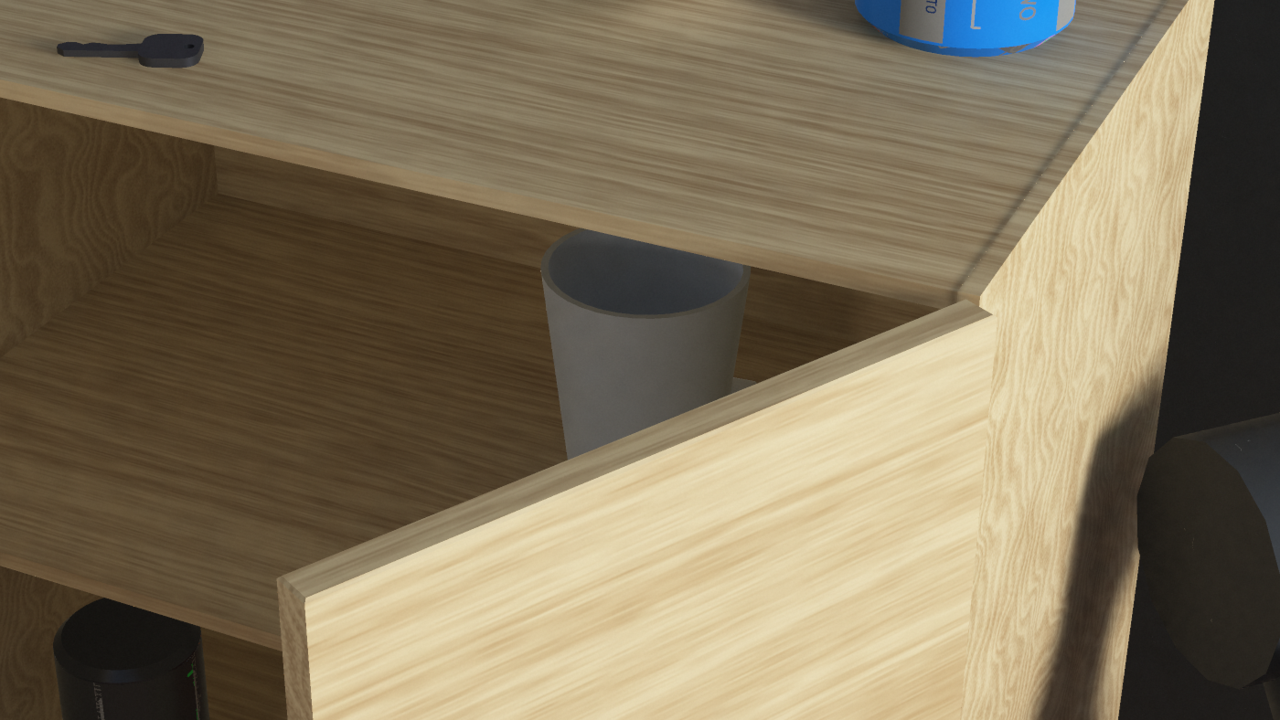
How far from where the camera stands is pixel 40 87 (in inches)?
35.99

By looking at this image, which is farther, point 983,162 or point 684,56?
point 684,56

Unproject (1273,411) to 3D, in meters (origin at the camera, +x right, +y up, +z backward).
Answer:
(0.329, -0.027, -1.325)

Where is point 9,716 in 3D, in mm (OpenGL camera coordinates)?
(-308, -175, -1248)

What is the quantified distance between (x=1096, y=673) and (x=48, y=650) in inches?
20.19

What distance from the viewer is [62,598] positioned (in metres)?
1.27

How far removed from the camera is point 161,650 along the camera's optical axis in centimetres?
114.2

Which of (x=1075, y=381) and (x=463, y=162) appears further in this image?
(x=1075, y=381)

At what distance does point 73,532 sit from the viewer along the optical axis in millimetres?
1055

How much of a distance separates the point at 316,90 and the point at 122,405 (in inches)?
11.01

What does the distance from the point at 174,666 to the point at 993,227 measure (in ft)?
1.58

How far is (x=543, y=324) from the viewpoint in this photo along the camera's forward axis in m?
1.21

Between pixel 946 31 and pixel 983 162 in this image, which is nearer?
pixel 983 162

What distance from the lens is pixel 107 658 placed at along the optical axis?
1137 mm

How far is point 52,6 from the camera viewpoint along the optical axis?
0.98 metres

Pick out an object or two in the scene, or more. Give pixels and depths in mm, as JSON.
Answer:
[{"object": "cup", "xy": [637, 352], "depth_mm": 997}]

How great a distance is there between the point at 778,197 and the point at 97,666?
44.7 centimetres

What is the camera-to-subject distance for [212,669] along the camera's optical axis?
132.8 centimetres
